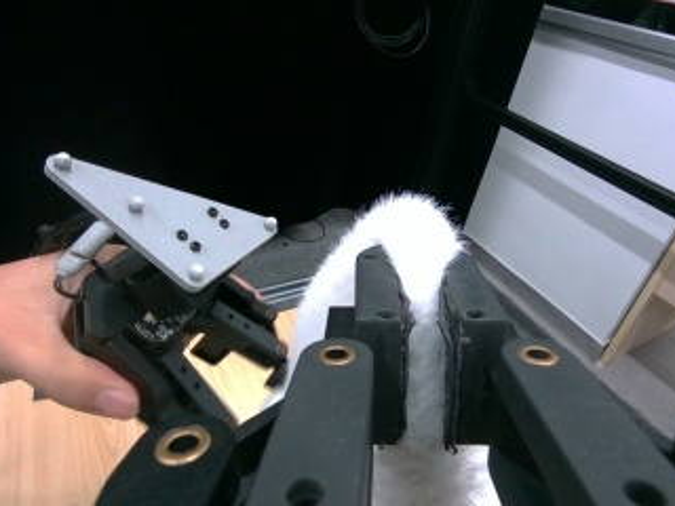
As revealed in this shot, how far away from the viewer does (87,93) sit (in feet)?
3.847

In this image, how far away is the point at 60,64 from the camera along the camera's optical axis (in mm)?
1107

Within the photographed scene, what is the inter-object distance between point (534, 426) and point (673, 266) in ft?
4.945

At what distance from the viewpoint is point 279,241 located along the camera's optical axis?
1.914m

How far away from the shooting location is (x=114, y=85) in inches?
47.04

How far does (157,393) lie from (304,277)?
5.019 ft

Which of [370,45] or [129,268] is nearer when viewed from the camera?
[129,268]

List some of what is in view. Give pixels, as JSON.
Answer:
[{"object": "white fabric", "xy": [406, 226]}]

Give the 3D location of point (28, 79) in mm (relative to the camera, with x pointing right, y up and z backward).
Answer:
(-698, 395, -1090)

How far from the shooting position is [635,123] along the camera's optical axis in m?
1.201

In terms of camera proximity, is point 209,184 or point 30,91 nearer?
point 30,91

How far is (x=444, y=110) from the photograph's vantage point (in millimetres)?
1415

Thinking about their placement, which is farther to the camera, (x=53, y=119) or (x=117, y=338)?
(x=53, y=119)

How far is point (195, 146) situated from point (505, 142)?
3.520 feet

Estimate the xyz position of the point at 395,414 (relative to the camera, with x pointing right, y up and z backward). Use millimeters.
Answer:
(10, -29, -81)

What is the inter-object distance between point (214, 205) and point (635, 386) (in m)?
1.637

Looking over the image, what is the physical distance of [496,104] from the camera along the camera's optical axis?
1.316 meters

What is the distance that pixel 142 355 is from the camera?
0.718 feet
